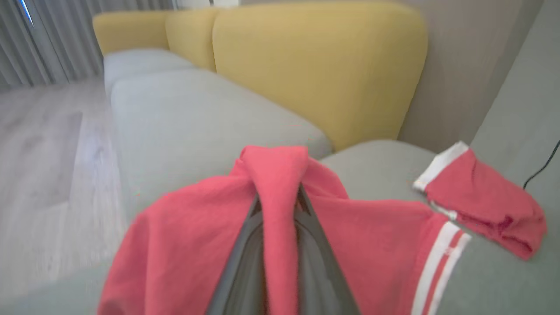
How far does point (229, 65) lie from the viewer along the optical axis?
1200 millimetres

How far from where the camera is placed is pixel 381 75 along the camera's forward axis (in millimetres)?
576

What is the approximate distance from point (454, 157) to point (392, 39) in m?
0.352

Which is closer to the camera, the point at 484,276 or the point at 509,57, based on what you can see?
the point at 484,276

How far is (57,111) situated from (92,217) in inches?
59.13

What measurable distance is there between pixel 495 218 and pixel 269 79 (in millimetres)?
836

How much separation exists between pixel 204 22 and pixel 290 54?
911mm

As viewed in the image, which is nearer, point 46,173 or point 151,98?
point 151,98

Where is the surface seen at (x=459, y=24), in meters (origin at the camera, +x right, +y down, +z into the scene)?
(0.525, -0.418, 0.595)

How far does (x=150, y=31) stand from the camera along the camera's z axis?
2.016m

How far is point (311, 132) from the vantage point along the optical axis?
0.657 meters

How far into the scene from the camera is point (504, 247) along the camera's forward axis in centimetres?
28.8

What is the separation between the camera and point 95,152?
117.5 cm

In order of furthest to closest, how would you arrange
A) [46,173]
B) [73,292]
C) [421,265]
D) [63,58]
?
1. [63,58]
2. [46,173]
3. [73,292]
4. [421,265]

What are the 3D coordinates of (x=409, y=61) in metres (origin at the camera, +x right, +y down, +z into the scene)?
(0.378, -0.310, 0.611)

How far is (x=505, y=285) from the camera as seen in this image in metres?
0.244

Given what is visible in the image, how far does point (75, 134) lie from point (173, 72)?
0.808m

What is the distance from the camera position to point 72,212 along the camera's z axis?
82.7 cm

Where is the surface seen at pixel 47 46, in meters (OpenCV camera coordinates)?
(-2.590, -1.342, 2.197)

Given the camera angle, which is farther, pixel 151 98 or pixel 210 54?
pixel 210 54

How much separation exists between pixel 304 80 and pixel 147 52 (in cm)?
177.0

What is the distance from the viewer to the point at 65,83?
2.331 metres

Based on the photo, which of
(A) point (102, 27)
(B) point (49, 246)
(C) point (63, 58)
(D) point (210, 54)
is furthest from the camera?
(C) point (63, 58)
